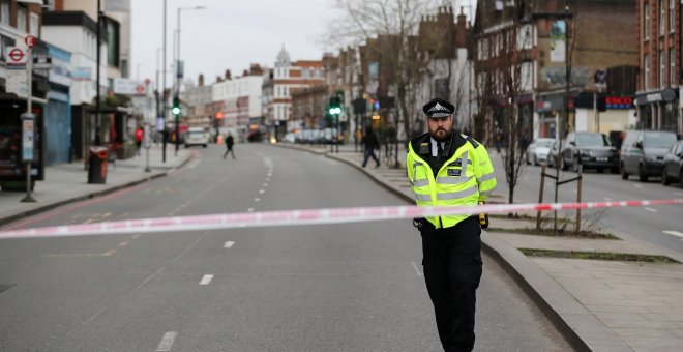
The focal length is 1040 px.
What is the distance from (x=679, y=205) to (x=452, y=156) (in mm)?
19096

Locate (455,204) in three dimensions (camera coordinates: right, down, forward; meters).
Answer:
(0.76, 0.19, 6.91)

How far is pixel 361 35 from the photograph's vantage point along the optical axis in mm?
55625

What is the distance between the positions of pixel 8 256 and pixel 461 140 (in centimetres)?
897

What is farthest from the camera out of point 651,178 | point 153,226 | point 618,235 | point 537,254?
point 651,178

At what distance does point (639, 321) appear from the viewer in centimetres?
833

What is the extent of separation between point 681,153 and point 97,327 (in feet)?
84.8

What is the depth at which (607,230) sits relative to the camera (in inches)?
664

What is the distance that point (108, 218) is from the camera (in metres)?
20.4

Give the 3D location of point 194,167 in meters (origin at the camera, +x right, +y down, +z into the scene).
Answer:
(-7.14, -0.43, 50.22)

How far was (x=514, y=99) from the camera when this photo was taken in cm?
1772

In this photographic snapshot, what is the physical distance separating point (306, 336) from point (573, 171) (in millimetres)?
36873

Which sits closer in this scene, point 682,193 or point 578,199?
point 578,199

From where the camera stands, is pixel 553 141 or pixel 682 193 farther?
pixel 553 141

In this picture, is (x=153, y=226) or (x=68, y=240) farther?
(x=68, y=240)

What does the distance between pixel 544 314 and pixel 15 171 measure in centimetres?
1970

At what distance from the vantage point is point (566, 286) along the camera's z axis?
10.2 meters

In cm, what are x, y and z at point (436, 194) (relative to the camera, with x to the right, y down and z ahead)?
(63, 12, 695)

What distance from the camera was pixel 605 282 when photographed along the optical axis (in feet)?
34.7

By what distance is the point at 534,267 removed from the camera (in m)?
11.4

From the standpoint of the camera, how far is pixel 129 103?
226 feet

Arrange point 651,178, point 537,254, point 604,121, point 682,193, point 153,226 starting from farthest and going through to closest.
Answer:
1. point 604,121
2. point 651,178
3. point 682,193
4. point 537,254
5. point 153,226

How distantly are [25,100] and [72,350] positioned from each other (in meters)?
20.2
